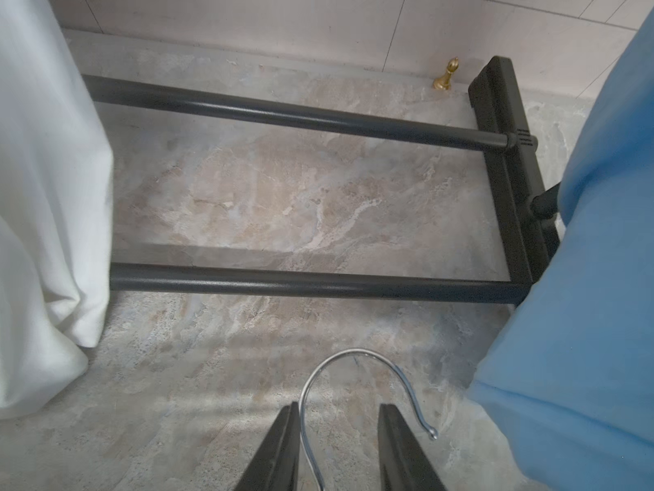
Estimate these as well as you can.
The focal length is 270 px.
Q1. Between the surface at (325, 71) and the surface at (345, 211), which is further from where the shot was taken?
A1. the surface at (325, 71)

Q2. Does the surface at (148, 369) appear closer to the camera than the surface at (559, 147) in this picture?
A2. yep

Q3. What's the distance to the surface at (103, 203) from the camera position?
A3. 19 cm

Q4. What distance is there between the surface at (148, 369) and the surface at (325, 71)?
A4. 34 cm

